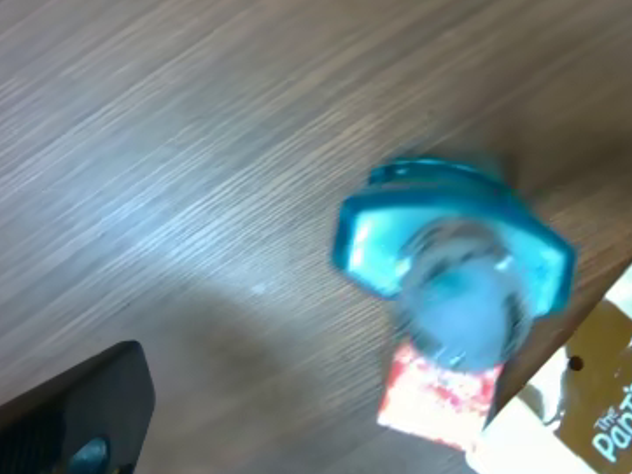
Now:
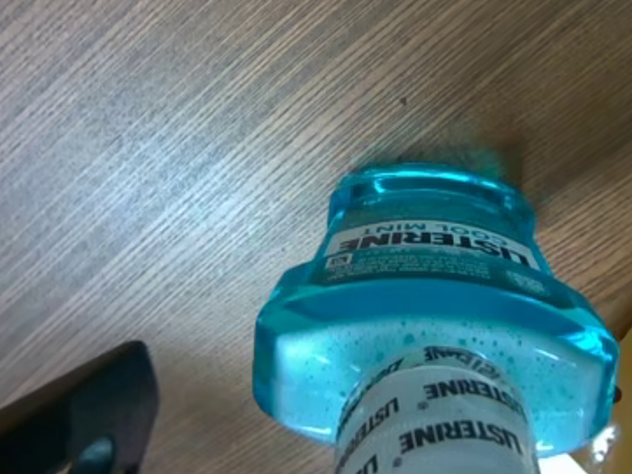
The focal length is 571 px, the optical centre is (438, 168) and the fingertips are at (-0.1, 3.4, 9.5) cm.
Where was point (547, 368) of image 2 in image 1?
[531, 249]
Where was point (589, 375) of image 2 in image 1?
[560, 257]
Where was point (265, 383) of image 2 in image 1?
[340, 248]
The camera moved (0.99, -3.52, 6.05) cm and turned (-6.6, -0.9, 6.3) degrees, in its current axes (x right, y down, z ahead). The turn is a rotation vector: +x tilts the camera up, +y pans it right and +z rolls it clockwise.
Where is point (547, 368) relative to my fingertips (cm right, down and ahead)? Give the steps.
Same point in image 1: (531, 249)
Lens distortion: small
With the camera's turn undone = (531, 249) rotated by (6.6, 0.9, -6.3) degrees = (544, 172)
Parallax in y = 172 - 368 = -196 px
Pixels from centre = 172 - 168 = 4 px
Depth = (focal length * move down - pixels from centre * move ahead) / parallax = (571 * (-3.52) - 4 * 6.05) / (-196) = (-2009.92 - 24.2) / (-196) = -2034.12 / (-196) = 10.4 cm
Right of the camera = (x - centre x) * depth / focal length = (547 - 438) * 10.4 / 571 = 2.0 cm
Down from the camera = (y - centre y) * depth / focal length = (368 - 168) * 10.4 / 571 = 3.6 cm
Offset = (right, down, depth) - fingertips = (2.0, 3.6, 10.4) - (-0.1, 3.4, 9.5) = (2.1, 0.2, 0.9) cm
Between the fingers? maybe
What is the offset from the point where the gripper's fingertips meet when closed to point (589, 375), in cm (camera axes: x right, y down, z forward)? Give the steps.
Same point in image 1: (560, 257)
Lens distortion: small
With the camera's turn undone = (560, 257) rotated by (6.6, 0.9, -6.3) degrees = (574, 177)
Parallax in y = 177 - 375 = -198 px
Pixels from centre = 177 - 168 = 9 px
Depth = (focal length * move down - pixels from centre * move ahead) / parallax = (571 * (-3.52) - 9 * 6.05) / (-198) = (-2009.92 - 54.45) / (-198) = -2064.37 / (-198) = 10.4 cm
Right of the camera = (x - centre x) * depth / focal length = (589 - 438) * 10.4 / 571 = 2.8 cm
Down from the camera = (y - centre y) * depth / focal length = (375 - 168) * 10.4 / 571 = 3.8 cm
Offset = (right, down, depth) - fingertips = (2.8, 3.8, 10.4) - (-0.1, 3.4, 9.5) = (2.9, 0.4, 0.9) cm
Between the fingers? maybe
